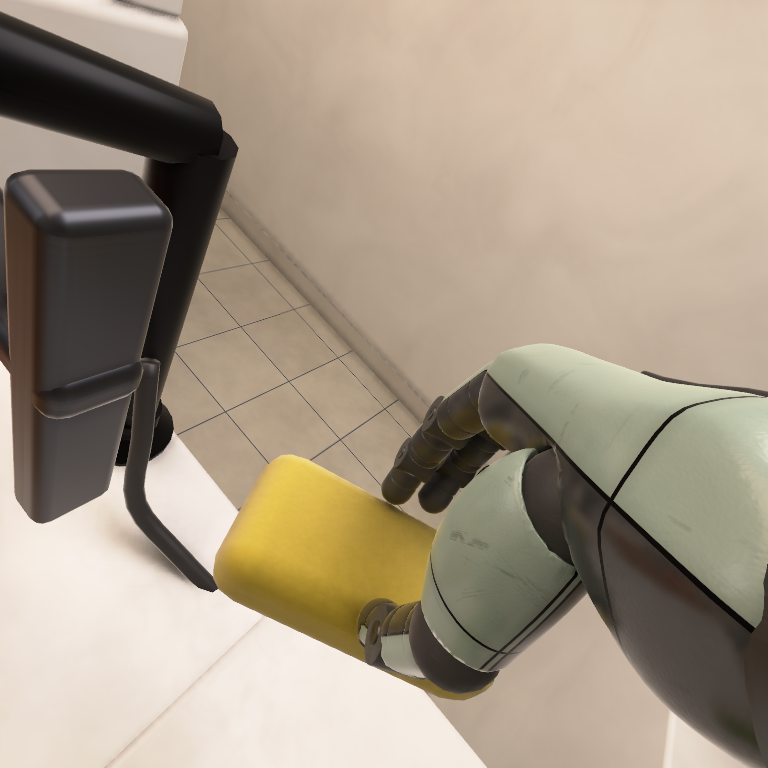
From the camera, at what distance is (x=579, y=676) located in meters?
0.880

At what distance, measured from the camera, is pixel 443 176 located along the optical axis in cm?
161.0

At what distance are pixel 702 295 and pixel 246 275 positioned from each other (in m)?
1.690

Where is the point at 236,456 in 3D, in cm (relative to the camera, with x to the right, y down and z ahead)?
(-47.1, 23.2, 149.4)

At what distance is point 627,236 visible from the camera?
1365mm

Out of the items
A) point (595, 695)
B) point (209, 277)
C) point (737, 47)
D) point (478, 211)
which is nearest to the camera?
point (595, 695)

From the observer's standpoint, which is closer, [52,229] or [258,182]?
[52,229]

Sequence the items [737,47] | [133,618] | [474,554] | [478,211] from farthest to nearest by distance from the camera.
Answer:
[478,211], [737,47], [133,618], [474,554]

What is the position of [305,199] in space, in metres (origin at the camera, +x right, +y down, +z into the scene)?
(-0.332, -0.781, 1.979)

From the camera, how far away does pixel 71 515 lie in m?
0.401

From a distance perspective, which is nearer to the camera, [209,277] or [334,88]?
[334,88]

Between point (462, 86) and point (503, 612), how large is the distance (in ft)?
5.624

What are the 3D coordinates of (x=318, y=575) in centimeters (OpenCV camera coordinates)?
(-2.3, 6.8, 16.6)

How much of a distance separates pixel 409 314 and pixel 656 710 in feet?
4.761

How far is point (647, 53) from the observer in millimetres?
1199

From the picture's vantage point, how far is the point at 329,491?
7.54 inches

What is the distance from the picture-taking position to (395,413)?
1.991 m

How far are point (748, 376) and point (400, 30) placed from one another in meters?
1.505

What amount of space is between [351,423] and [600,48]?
1392 millimetres

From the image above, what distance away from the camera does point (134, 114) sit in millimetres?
218

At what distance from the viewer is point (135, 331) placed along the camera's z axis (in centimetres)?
19.5

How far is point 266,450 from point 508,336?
934mm
